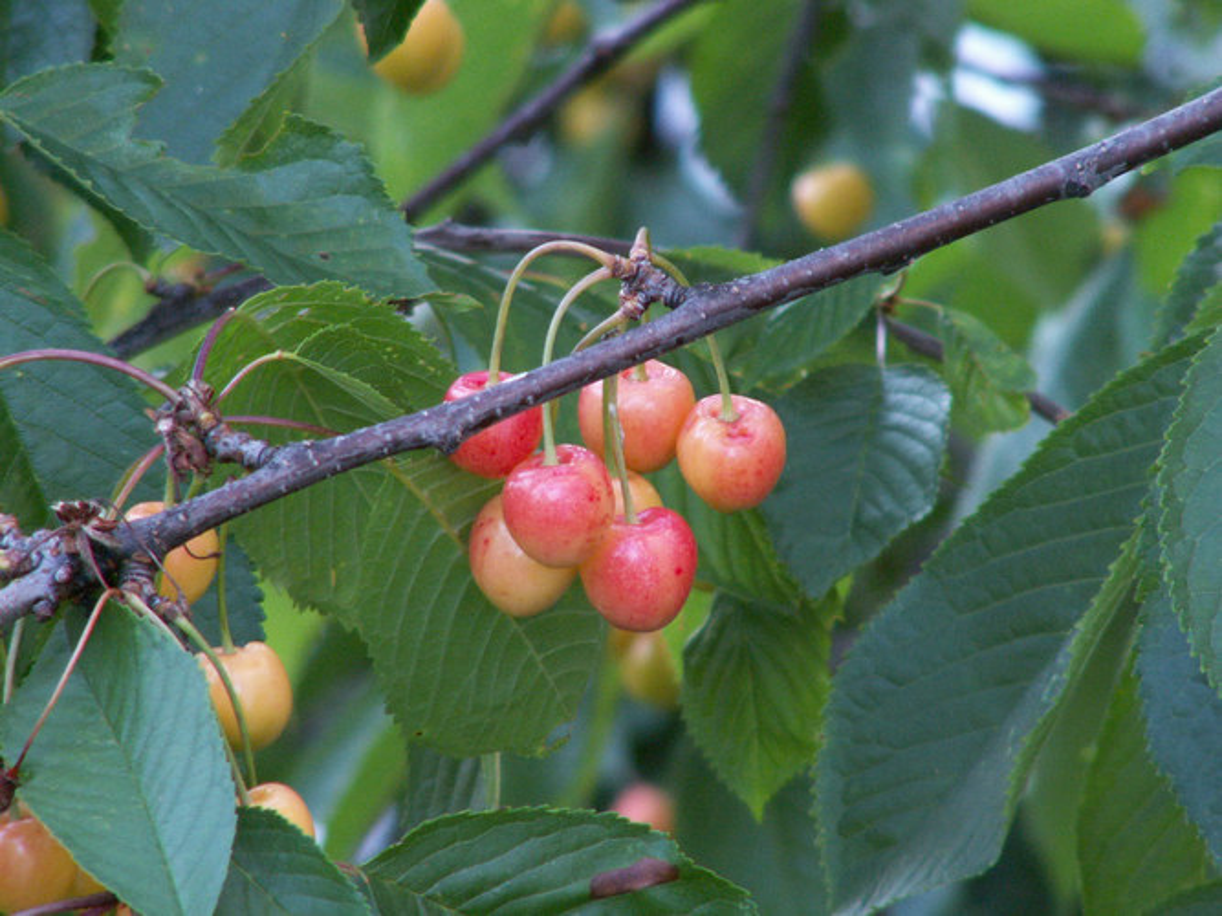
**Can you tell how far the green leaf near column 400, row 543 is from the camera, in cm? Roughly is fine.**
38 cm

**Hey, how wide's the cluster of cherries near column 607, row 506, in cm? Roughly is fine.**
6 cm

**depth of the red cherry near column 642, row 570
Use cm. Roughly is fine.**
35 cm

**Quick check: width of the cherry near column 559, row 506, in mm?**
20 mm

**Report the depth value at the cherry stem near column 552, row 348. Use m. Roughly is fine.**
0.37 m

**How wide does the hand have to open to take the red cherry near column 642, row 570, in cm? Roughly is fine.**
2 cm

